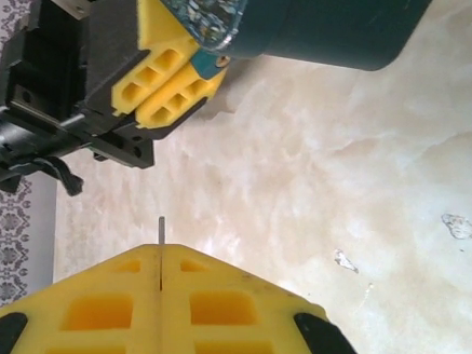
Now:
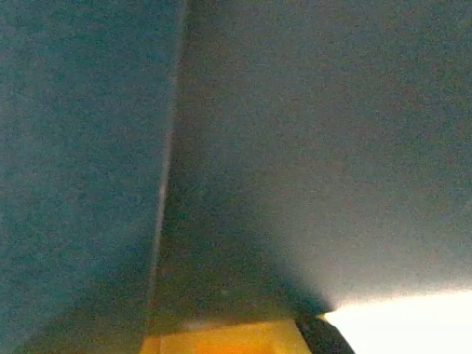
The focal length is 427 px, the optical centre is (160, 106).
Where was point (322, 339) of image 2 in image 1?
on the gripper
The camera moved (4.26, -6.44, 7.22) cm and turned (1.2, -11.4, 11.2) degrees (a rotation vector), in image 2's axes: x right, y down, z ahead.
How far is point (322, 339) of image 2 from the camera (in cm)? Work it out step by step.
Match in image 1: it moves with the camera, so can't triangulate
Estimated depth: about 5.7 cm
